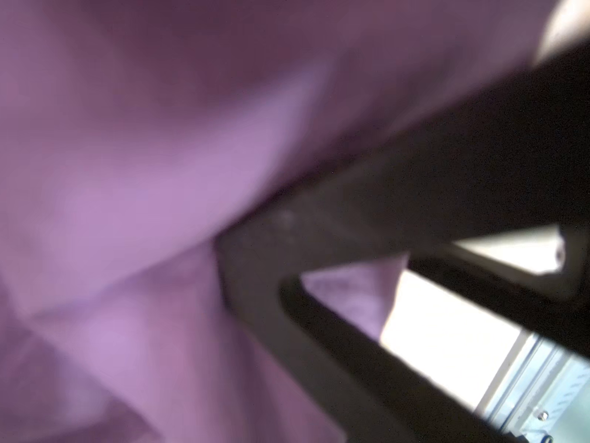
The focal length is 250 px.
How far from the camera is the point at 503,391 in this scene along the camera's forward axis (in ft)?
0.653

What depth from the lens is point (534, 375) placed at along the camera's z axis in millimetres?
203

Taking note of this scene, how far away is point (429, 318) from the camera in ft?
0.445

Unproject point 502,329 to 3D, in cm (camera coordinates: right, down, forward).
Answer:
(13.7, 6.6, 16.5)

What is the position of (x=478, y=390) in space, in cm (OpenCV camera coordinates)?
(13.6, 11.7, 18.7)

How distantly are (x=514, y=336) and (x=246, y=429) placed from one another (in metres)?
0.202

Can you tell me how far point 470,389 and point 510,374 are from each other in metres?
0.037

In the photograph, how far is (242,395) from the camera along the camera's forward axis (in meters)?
0.082

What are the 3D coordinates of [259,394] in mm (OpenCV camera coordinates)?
(-10, 44, 69)

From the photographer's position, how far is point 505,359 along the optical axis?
182 mm

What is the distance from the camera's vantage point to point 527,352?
186 mm

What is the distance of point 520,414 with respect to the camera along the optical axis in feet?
0.738

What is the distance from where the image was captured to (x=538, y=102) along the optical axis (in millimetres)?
32

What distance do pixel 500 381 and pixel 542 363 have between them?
4.0 cm

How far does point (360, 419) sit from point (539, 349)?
227mm

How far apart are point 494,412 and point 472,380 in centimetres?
6.6

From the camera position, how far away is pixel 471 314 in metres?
0.147
